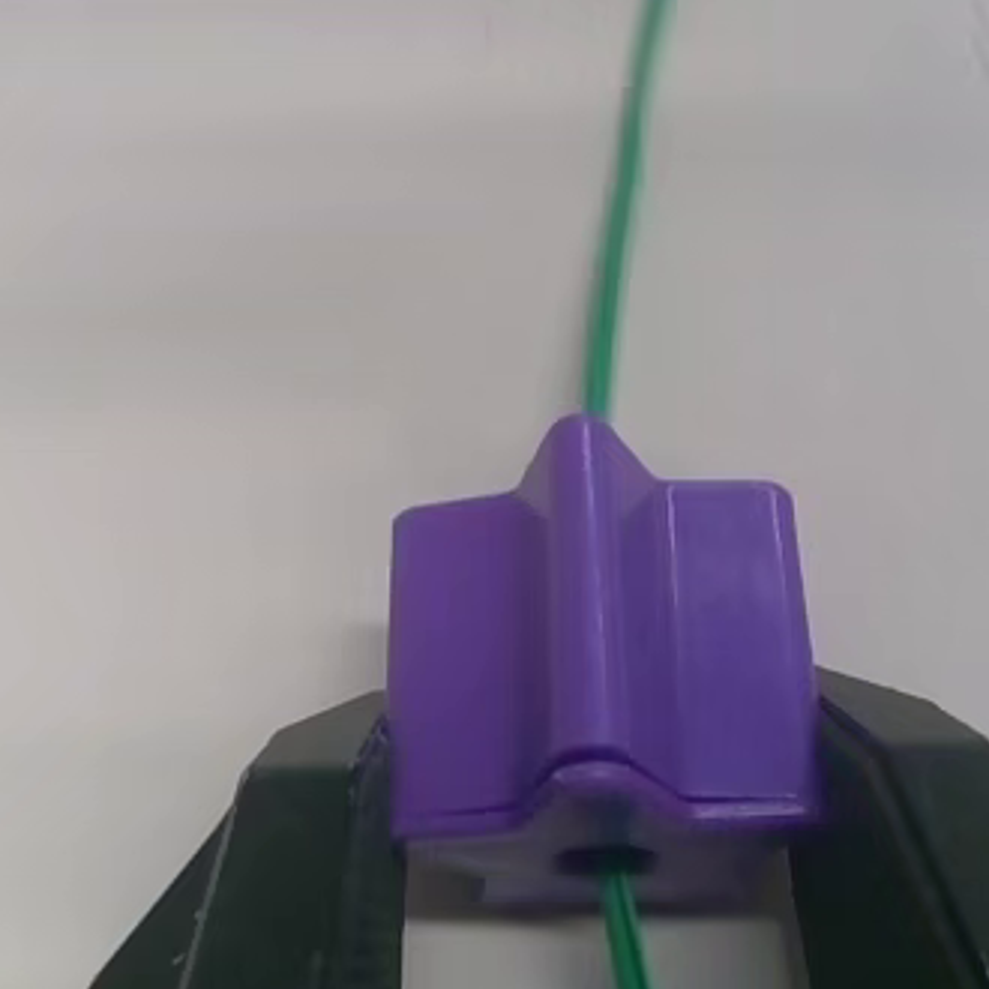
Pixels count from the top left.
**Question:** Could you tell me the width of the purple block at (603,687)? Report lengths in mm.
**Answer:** about 31 millimeters

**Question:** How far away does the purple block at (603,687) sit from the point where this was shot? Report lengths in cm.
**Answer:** about 7.9 centimeters

